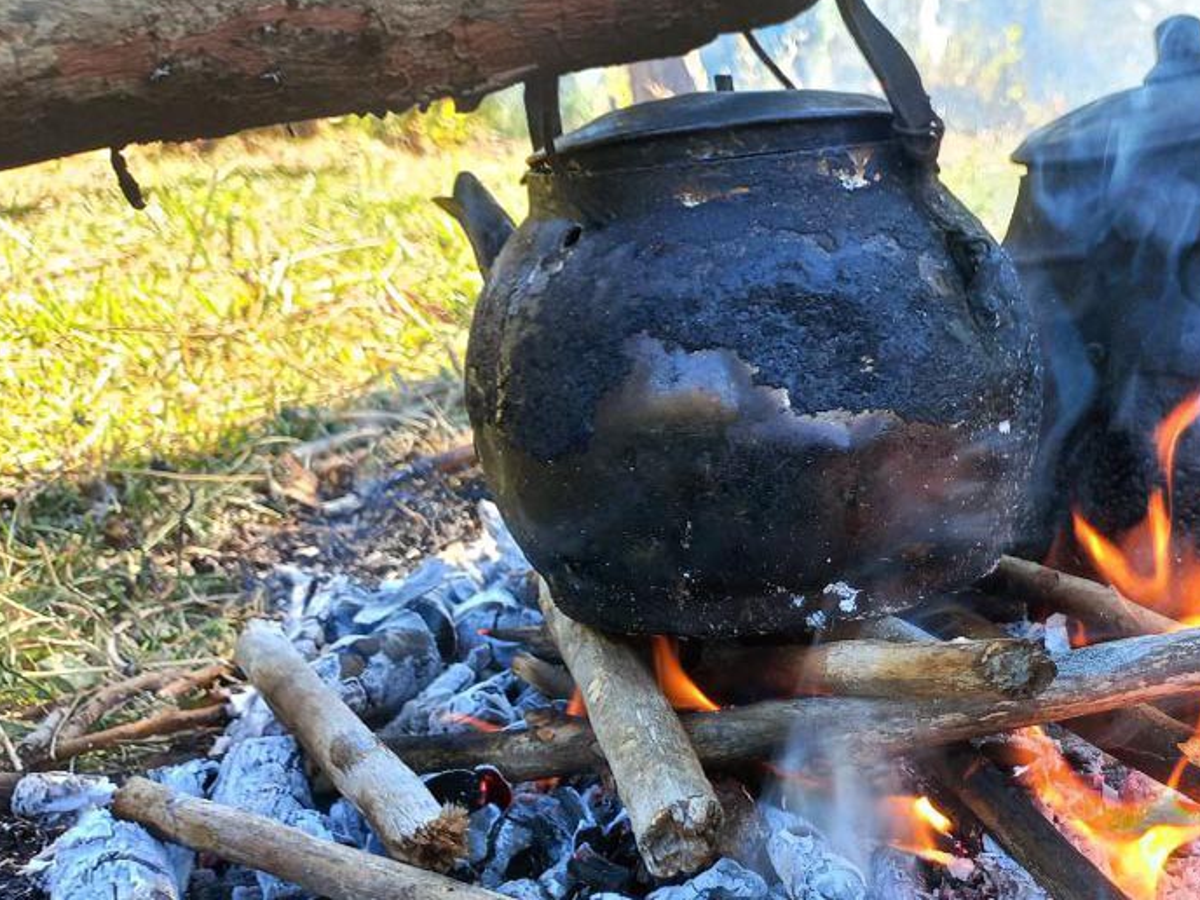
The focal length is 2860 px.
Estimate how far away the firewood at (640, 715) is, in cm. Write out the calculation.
Opposite edges: (544, 585), (665, 880)
Actual span: about 9.9 cm
Span in the image = sqrt((665 - 544)^2 + (880 - 585)^2) = 319 px
Distance from the camera = focal length * actual span / span in the image = 2860 * 9.9 / 319 = 88.8 cm
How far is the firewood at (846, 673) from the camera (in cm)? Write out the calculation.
Opposite edges: (690, 671), (1056, 668)
Actual span: about 11.5 cm
Span in the image = sqrt((1056 - 690)^2 + (671 - 668)^2) = 366 px
Distance from the camera = focal length * actual span / span in the image = 2860 * 11.5 / 366 = 89.9 cm
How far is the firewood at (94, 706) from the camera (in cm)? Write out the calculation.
Opposite edges: (14, 766), (235, 669)
Actual span: about 9.3 cm
Span in the image = sqrt((235 - 14)^2 + (766 - 669)^2) = 241 px
Distance from the camera = focal length * actual span / span in the image = 2860 * 9.3 / 241 = 110.4 cm
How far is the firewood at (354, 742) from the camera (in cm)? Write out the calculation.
Opposite edges: (237, 640), (460, 865)
Actual span: about 10.5 cm
Span in the image = sqrt((460 - 237)^2 + (865 - 640)^2) = 317 px
Distance from the camera = focal length * actual span / span in the image = 2860 * 10.5 / 317 = 94.7 cm
